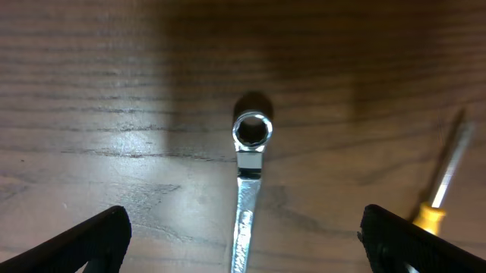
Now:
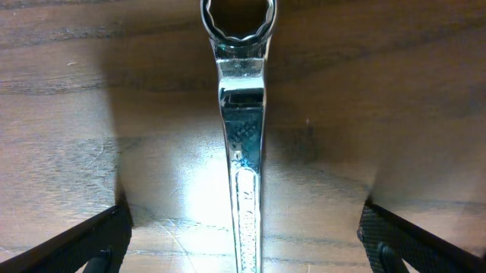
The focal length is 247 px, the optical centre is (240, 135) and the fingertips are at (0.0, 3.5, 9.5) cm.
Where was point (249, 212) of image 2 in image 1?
[244, 235]
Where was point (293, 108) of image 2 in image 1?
[274, 175]
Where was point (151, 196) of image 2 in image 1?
[178, 222]
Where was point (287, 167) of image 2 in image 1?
[268, 208]
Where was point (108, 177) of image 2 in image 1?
[152, 208]
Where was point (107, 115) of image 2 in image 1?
[163, 171]
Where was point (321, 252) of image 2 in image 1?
[286, 263]
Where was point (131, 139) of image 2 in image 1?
[175, 186]
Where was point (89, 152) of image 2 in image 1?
[144, 192]
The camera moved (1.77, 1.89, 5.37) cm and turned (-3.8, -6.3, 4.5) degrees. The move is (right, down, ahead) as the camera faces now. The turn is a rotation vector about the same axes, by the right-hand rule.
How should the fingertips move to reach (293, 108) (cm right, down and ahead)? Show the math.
Same point in image 1: (274, 175)
Lens distortion: small
Corrected for the turn = (274, 175) rotated by (3.8, 6.3, -4.5) degrees = (304, 155)
Parallax in y = 155 - 108 = 47 px
Pixels from centre = 155 - 135 = 20 px
Depth = (focal length * move down - pixels from centre * move ahead) / parallax = (247 * 1.89 - 20 * 5.37) / 47 = (466.83 - 107.4) / 47 = 359.43 / 47 = 7.6 cm
Right of the camera = (x - centre x) * depth / focal length = (293 - 240) * 7.6 / 247 = 1.6 cm
Down from the camera = (y - centre y) * depth / focal length = (108 - 135) * 7.6 / 247 = -0.8 cm
From the fingertips = (right, down, depth) - fingertips = (1.6, -0.8, 7.6) - (0.0, 3.5, 9.5) = (1.6, -4.3, -1.9) cm
Between the fingers? no
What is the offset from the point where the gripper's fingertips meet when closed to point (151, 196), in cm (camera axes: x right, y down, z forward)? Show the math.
Same point in image 1: (178, 222)
Lens distortion: small
Corrected for the turn = (178, 222) rotated by (3.8, 6.3, -4.5) degrees = (213, 206)
Parallax in x = 213 - 151 = 62 px
Pixels from centre = 213 - 240 = -27 px
Depth = (focal length * move right - pixels from centre * move ahead) / parallax = (247 * 1.77 - (-27) * 5.37) / 62 = (437.19 - (-144.99)) / 62 = 582.18 / 62 = 9.4 cm
Right of the camera = (x - centre x) * depth / focal length = (151 - 240) * 9.4 / 247 = -3.4 cm
Down from the camera = (y - centre y) * depth / focal length = (196 - 135) * 9.4 / 247 = 2.3 cm
From the fingertips = (right, down, depth) - fingertips = (-3.4, 2.3, 9.4) - (0.0, 3.5, 9.5) = (-3.4, -1.2, -0.1) cm
Between the fingers? maybe
